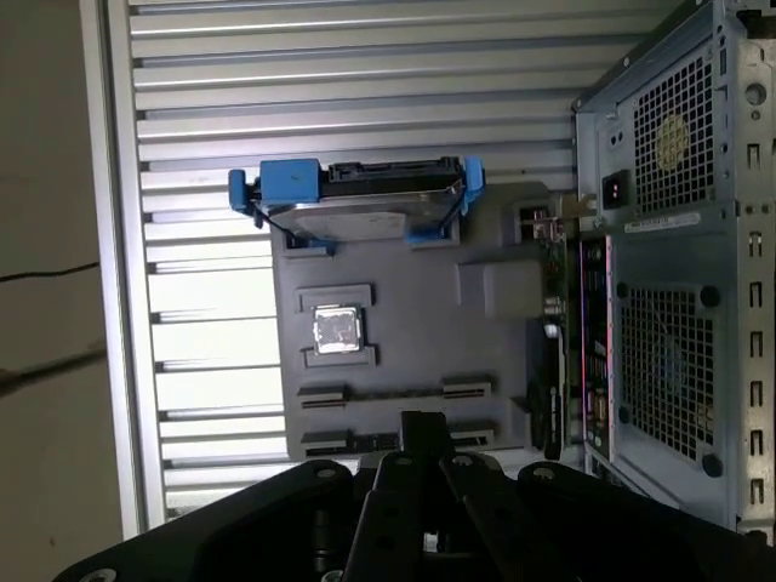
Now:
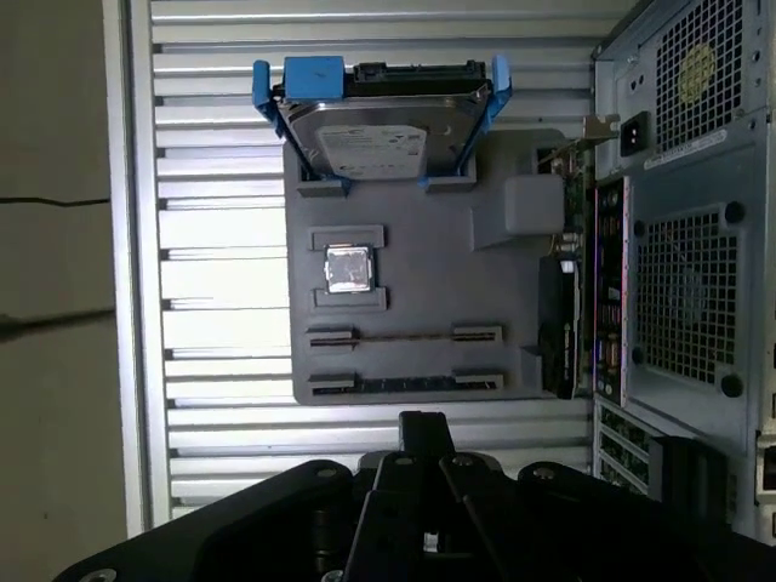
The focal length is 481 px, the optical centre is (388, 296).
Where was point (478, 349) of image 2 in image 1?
[468, 403]
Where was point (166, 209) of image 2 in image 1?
[156, 272]
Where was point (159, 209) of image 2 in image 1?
[148, 274]
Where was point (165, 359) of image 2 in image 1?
[160, 420]
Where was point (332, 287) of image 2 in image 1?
[322, 348]
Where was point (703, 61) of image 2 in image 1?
[678, 132]
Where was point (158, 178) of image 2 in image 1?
[146, 244]
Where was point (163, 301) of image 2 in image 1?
[155, 364]
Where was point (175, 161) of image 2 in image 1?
[162, 226]
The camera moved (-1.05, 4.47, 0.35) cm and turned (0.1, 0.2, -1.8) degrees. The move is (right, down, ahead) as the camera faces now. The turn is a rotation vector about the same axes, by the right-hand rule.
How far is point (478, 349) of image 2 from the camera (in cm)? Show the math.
In image 1: (468, 403)
Lens distortion: small
With the camera's turn undone = (468, 403) rotated by (-0.1, -0.2, 1.8) degrees = (463, 406)
Disparity in y = 406 - 349 = 57 px
Pixels from centre = 406 - 296 = 110 px
Depth = (focal length × move down - pixels from centre × move ahead) / disparity = (481 × 4.47 - 110 × 0.35) / 57 = (2150.07 - 38.5) / 57 = 2111.57 / 57 = 37.0 cm
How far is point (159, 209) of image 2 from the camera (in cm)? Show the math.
In image 1: (148, 274)
Lens distortion: small
With the camera's turn undone = (148, 274) rotated by (-0.1, -0.2, 1.8) degrees = (147, 267)
Disparity in y = 267 - 209 = 58 px
Pixels from centre = 267 - 296 = -29 px
Depth = (focal length × move down - pixels from centre × move ahead) / disparity = (481 × 4.47 - (-29) × 0.35) / 58 = (2150.07 - (-10.15)) / 58 = 2160.22 / 58 = 37.2 cm
